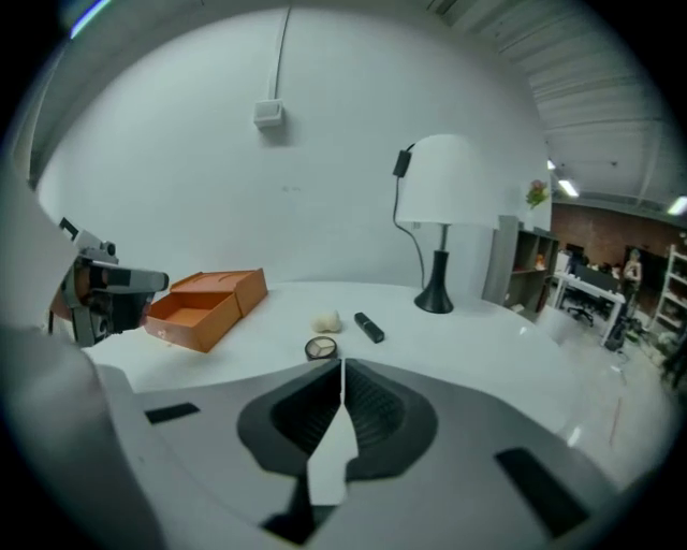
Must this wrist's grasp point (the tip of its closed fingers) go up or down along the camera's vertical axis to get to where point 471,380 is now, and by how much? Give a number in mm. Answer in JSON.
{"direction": "down", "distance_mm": 88}

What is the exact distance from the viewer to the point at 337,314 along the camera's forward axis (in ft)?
0.949

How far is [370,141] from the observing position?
1.495 ft

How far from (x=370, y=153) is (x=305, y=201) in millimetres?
280

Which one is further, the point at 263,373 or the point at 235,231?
the point at 235,231

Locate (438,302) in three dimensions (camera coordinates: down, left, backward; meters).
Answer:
(0.059, -0.217, -0.341)

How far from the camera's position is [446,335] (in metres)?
0.261

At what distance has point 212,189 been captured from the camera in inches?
16.60

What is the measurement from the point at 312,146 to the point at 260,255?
401mm

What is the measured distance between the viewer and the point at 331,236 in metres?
0.534

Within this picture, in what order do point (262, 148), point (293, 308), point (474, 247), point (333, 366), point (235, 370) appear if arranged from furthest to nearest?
point (474, 247), point (262, 148), point (293, 308), point (235, 370), point (333, 366)

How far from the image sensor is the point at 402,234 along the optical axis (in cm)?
56.7

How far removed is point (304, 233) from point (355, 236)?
0.174 metres

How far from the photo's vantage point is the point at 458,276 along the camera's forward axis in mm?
670

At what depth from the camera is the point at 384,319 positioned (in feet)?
1.069

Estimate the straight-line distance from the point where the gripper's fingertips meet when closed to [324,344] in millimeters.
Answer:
143

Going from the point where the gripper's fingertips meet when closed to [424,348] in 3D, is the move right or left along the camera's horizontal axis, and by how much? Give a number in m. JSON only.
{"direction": "right", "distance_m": 0.138}

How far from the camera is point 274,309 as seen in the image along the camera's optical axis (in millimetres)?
372

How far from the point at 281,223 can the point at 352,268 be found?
285mm

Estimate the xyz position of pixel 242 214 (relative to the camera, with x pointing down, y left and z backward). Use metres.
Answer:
(-0.207, 0.339, -0.466)

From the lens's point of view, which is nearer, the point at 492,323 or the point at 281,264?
the point at 492,323

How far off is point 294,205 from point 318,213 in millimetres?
81

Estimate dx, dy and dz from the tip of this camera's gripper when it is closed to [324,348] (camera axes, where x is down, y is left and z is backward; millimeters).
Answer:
(54, 23, -123)

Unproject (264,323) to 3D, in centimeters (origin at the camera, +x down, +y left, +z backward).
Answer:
(9.9, 16.8, -31.4)

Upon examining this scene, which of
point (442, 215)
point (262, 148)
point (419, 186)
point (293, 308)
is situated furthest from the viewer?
point (262, 148)

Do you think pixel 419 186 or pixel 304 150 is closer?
pixel 419 186

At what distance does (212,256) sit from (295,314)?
0.420 m
